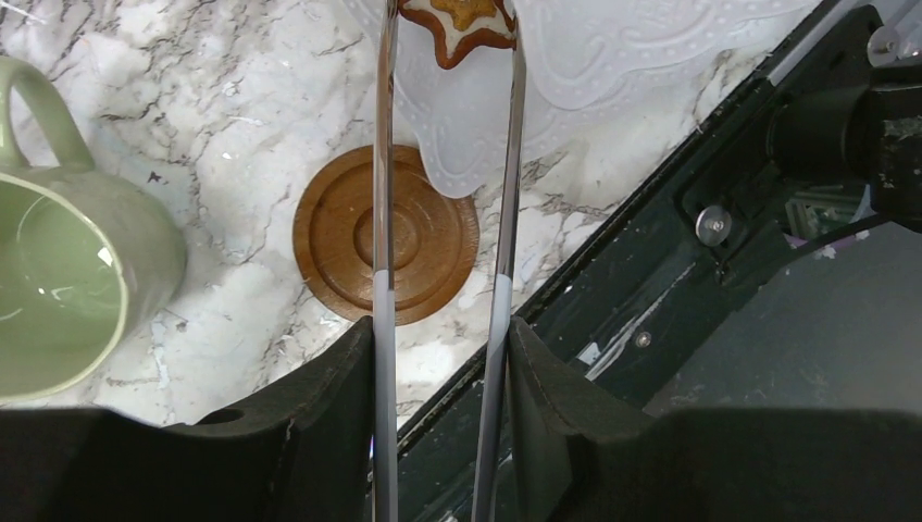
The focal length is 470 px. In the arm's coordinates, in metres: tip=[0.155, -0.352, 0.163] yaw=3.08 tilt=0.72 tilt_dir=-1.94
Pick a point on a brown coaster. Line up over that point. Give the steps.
Brown coaster: at (436, 231)
Going straight down, the gripper lands at: (389, 253)
Offset right in the picture: about 0.028 m
Offset up in the picture: about 0.014 m
Picture right, in the arm's axes = (cos(yaw), sin(yaw)) = (cos(3.08), sin(3.08)) = (-0.998, 0.062)
Picture up, in the arm's axes = (-sin(yaw), cos(yaw)) = (-0.062, -0.998)
Move = offset right * picture right + offset up * picture up = 0.028 * (-0.998, 0.062) + 0.014 * (-0.062, -0.998) = (-0.029, -0.012) m
Target = tip + move = (0.155, -0.352) + (-0.029, -0.012) = (0.126, -0.364) m
Length of the move = sqrt((-0.029)^2 + (-0.012)^2) = 0.031 m
Lined up before moving (within 0.02 m)? 0.031 >= 0.02, so no
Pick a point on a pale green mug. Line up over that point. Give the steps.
Pale green mug: at (62, 223)
Going straight down, the gripper lands at: (389, 253)
Offset right in the picture: about -0.166 m
Offset up in the picture: about 0.022 m
Picture right, in the arm's axes = (cos(yaw), sin(yaw)) = (cos(3.08), sin(3.08)) = (-0.998, 0.062)
Picture up, in the arm's axes = (-sin(yaw), cos(yaw)) = (-0.062, -0.998)
Move = offset right * picture right + offset up * picture up = -0.166 * (-0.998, 0.062) + 0.022 * (-0.062, -0.998) = (0.164, -0.032) m
Target = tip + move = (0.155, -0.352) + (0.164, -0.032) = (0.319, -0.384) m
Length of the move = sqrt(0.164^2 + (-0.032)^2) = 0.167 m
Lined up before moving (within 0.02 m)? 0.167 >= 0.02, so no
